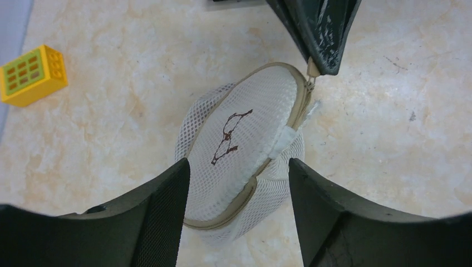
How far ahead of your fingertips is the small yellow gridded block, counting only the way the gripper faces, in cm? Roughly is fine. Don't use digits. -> twenty-three centimetres
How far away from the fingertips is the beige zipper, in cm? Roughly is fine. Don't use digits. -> six centimetres
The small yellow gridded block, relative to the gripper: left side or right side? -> left
